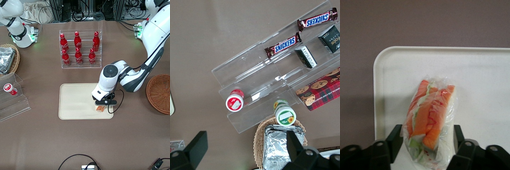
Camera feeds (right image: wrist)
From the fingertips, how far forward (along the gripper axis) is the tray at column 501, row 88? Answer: 0.071 meters more.
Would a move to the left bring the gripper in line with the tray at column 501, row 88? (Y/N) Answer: N.
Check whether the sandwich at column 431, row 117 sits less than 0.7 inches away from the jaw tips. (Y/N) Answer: N.
